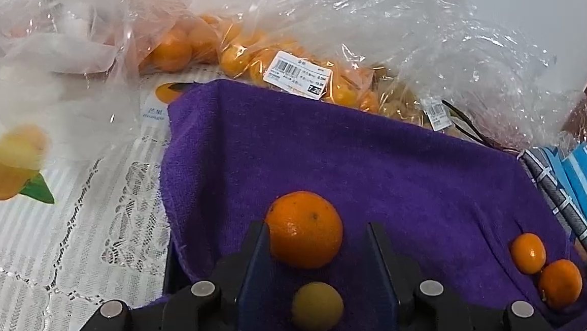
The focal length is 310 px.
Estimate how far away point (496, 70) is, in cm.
40.0
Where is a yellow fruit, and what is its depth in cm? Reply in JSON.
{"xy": [317, 307], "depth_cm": 12.8}
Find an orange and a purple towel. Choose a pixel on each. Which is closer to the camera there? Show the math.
Orange: at (306, 229), depth: about 14.9 cm
Purple towel: at (452, 201), depth: about 25.6 cm
Compare the depths: 14.9 < 25.6
Closer to the camera: orange
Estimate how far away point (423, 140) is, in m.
0.27
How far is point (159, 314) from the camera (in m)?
0.07
